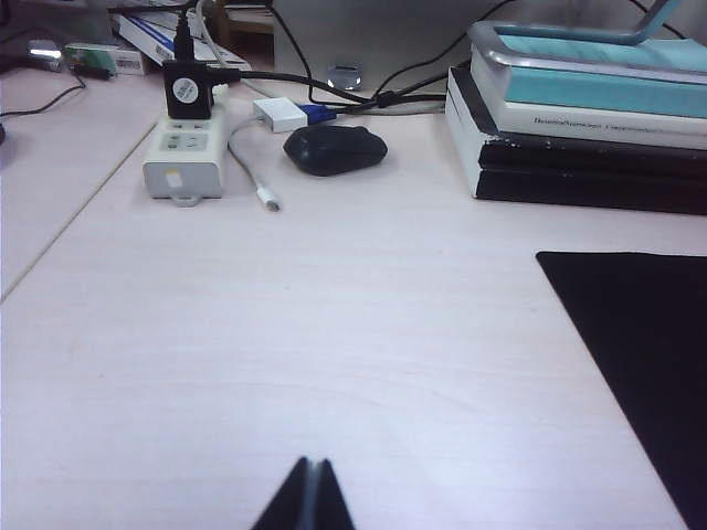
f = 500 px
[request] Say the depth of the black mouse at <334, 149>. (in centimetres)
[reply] 44.0
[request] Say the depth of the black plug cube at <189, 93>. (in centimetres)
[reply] 42.8
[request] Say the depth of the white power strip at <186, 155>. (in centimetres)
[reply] 38.4
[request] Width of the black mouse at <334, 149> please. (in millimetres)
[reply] 45
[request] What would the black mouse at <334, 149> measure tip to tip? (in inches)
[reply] 3.8
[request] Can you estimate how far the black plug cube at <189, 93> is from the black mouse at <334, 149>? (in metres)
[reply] 0.131
